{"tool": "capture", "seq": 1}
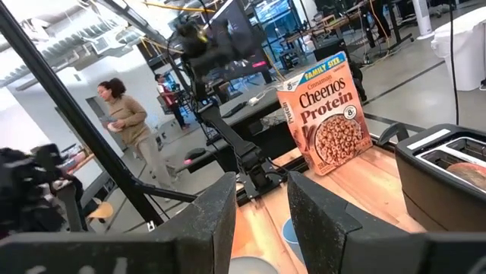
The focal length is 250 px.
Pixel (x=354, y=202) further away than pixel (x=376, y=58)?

no

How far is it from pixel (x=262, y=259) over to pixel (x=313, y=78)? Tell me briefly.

Around 0.48 m.

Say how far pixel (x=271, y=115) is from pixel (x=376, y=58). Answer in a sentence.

That's roughly 3.92 m.

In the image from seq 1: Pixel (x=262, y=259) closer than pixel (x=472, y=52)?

yes

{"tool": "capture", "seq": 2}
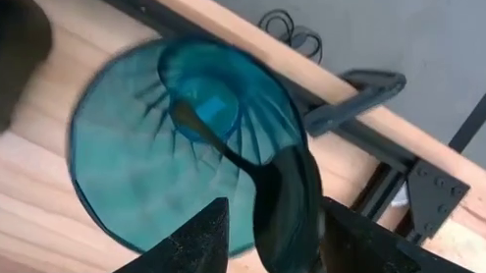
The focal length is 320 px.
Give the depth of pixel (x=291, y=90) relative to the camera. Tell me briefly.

Around 0.26 m.

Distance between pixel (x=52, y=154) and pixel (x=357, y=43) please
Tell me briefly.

Roughly 1.06 m in a straight line.

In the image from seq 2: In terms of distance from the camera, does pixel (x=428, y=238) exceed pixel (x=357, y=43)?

no

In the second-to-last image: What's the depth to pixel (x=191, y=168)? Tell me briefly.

1.26 m.

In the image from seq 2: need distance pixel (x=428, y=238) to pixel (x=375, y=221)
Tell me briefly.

~0.07 m

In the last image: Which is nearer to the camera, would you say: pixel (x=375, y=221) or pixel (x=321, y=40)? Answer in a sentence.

That would be pixel (x=375, y=221).

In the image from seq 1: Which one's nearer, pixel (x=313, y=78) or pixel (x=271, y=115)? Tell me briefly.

Pixel (x=313, y=78), it seems.

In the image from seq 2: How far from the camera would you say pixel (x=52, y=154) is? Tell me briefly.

Estimated at 0.28 m.

